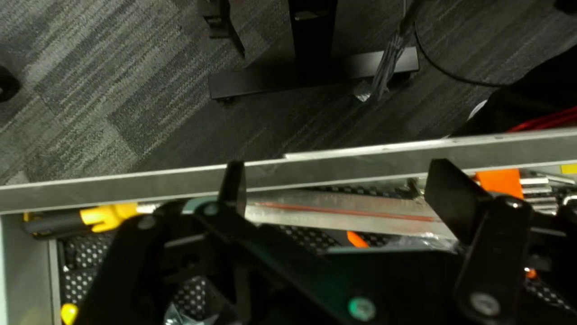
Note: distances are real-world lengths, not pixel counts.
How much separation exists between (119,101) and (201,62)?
325 mm

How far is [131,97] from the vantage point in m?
1.16

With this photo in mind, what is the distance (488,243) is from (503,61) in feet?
3.79

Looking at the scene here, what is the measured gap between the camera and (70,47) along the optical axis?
119.7 cm

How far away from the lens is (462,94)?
103.2 cm

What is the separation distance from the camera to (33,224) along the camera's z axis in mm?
237

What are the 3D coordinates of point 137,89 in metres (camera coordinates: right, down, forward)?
(-0.534, -0.263, 1.162)

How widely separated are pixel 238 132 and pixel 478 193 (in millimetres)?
1026

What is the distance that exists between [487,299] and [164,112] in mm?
1193

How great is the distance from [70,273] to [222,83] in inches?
35.51

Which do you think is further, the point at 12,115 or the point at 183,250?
the point at 12,115

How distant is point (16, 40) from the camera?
1211mm

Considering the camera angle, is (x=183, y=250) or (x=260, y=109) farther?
(x=260, y=109)

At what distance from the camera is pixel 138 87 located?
1.16m

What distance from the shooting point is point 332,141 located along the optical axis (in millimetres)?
1069

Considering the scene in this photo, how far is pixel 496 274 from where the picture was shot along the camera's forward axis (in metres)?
0.07

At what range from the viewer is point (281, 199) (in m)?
0.23

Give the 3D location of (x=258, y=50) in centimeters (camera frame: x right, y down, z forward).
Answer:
(-10.5, -37.8, 110.5)

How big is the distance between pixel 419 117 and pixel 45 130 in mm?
1288

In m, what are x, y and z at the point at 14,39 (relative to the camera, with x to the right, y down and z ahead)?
(-1.004, -0.453, 1.211)

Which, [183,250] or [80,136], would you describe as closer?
[183,250]
